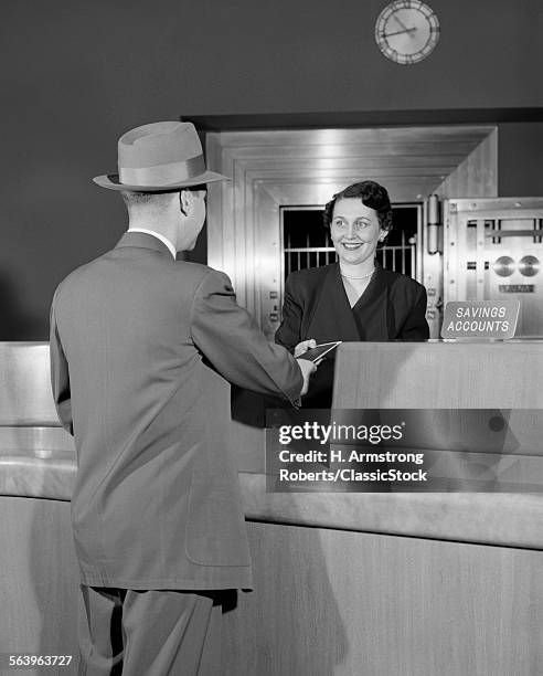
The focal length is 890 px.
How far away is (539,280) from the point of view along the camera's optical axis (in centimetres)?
466

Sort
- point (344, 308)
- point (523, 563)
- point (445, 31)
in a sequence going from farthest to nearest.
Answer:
1. point (445, 31)
2. point (344, 308)
3. point (523, 563)

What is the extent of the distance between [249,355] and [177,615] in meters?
0.50

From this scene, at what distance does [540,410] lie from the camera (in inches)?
73.9

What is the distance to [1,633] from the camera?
2311 millimetres

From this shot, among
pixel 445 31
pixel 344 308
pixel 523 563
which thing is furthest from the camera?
pixel 445 31

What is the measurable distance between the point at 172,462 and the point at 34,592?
2.84 ft

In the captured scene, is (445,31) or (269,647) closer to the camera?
(269,647)

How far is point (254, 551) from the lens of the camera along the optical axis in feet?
6.63

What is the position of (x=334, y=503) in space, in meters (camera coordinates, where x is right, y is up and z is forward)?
(0.14, -0.36, 1.92)

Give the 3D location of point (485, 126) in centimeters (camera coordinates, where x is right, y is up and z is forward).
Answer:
(116, 115, 486)

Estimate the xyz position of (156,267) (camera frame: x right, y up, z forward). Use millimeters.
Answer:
(-212, 129, 1644)

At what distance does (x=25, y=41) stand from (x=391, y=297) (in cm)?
305

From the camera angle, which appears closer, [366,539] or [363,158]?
[366,539]

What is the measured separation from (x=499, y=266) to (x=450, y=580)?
10.2 ft

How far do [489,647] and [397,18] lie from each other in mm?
3619

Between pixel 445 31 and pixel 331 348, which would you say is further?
pixel 445 31

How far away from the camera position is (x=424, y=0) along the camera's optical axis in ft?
15.1

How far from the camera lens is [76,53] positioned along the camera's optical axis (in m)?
4.80

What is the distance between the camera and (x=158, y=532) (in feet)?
5.37

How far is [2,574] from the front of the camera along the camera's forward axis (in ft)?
7.53

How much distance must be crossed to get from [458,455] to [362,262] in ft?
3.23

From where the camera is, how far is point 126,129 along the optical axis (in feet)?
15.6
